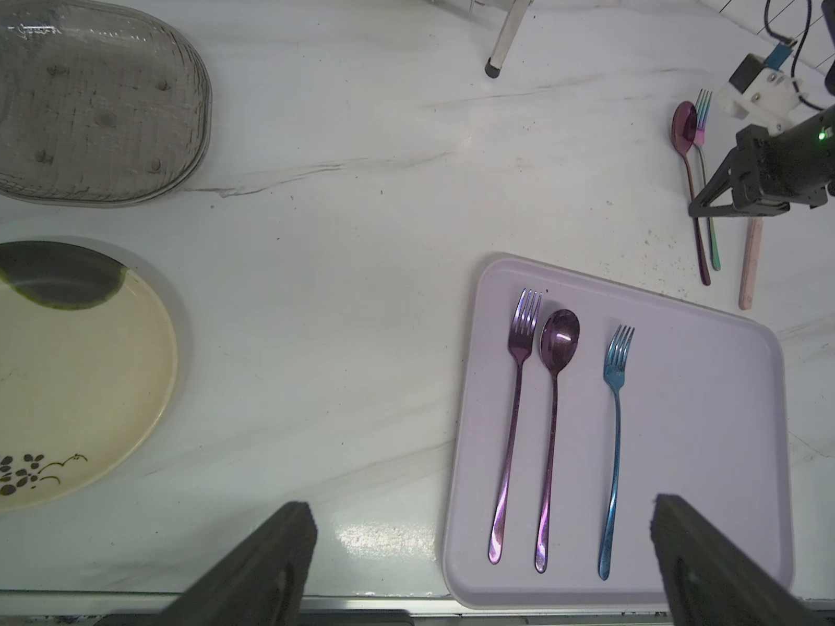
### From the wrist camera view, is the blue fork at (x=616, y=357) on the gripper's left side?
No

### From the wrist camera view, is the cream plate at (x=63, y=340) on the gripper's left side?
Yes

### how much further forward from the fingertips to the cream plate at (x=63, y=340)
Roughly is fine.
13 cm

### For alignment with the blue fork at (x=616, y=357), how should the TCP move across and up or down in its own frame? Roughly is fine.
Right 15 cm, then down 11 cm

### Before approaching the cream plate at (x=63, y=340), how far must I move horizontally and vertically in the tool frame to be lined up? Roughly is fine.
Left 26 cm, then down 3 cm

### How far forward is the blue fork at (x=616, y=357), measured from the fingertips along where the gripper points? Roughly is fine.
23 cm

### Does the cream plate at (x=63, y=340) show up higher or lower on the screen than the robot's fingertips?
Higher

